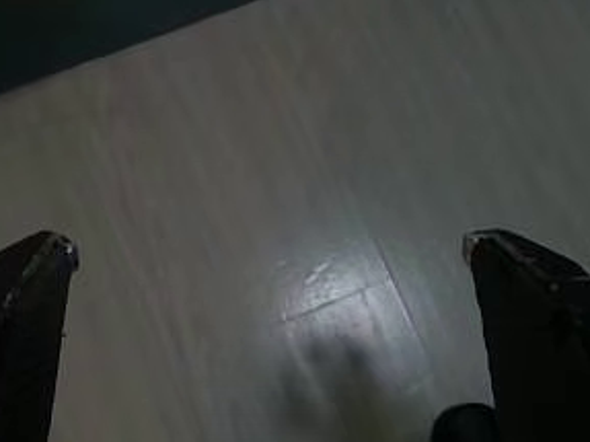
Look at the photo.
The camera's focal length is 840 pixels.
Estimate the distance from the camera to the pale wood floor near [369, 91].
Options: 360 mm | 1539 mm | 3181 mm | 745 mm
745 mm
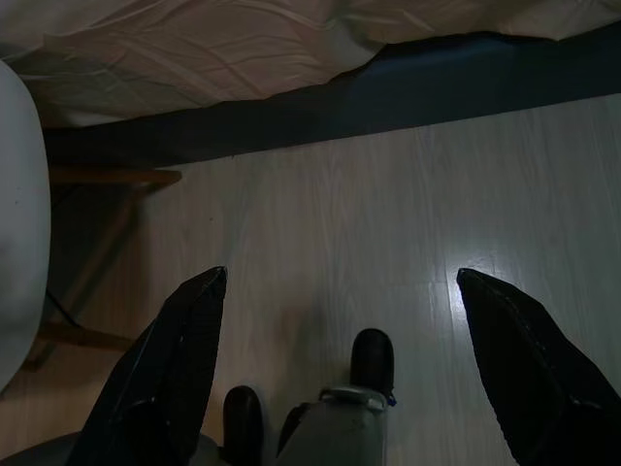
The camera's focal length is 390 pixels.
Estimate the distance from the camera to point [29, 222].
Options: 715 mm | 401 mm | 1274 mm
401 mm
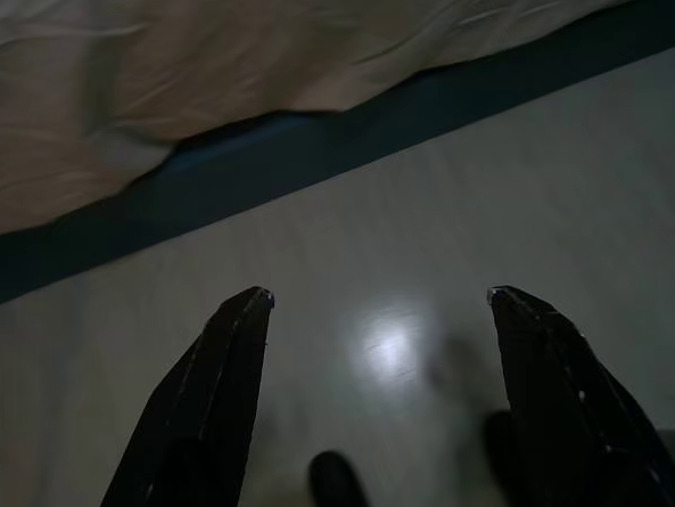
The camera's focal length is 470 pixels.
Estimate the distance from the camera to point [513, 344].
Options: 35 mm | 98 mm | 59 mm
98 mm
